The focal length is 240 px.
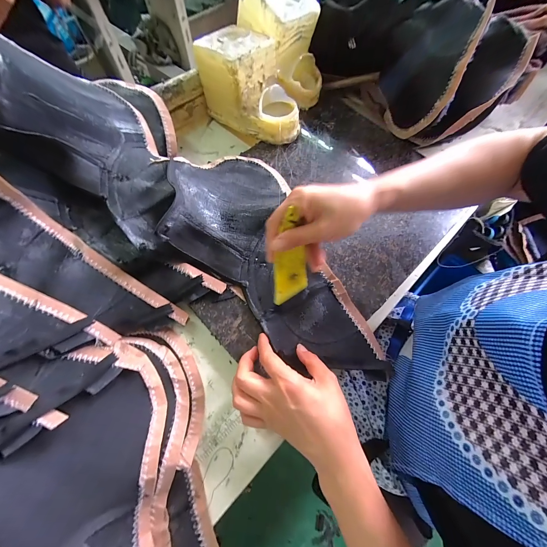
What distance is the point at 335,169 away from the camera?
0.440m

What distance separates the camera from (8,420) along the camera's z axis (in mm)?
254

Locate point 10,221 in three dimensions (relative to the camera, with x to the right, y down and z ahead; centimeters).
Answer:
(-34.0, -6.7, 31.6)

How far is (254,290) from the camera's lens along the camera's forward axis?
0.348 metres

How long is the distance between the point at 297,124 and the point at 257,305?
33.3cm

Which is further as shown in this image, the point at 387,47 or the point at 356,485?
the point at 387,47

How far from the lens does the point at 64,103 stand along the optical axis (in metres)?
0.324

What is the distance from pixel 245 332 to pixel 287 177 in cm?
27.9

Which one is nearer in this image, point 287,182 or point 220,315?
point 220,315

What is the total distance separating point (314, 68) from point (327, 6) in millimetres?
82

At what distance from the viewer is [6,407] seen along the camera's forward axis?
0.255m

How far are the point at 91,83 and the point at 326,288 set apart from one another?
497mm

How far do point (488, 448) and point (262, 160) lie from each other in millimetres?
455

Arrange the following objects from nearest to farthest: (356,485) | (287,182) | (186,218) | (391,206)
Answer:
(356,485) < (391,206) < (186,218) < (287,182)

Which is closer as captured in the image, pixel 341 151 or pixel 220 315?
pixel 220 315

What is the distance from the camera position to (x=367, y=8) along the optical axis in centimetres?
40.4

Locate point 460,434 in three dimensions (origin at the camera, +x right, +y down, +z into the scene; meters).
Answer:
(0.143, 0.123, 0.187)

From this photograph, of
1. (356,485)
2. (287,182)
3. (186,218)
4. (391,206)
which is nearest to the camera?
(356,485)

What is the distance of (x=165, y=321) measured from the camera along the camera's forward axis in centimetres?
33.6

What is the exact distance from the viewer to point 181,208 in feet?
1.018

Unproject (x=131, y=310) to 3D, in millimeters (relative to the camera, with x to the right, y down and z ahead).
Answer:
(-190, 49, 327)

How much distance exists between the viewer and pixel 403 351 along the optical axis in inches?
13.77

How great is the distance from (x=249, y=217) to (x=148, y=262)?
6.11 inches
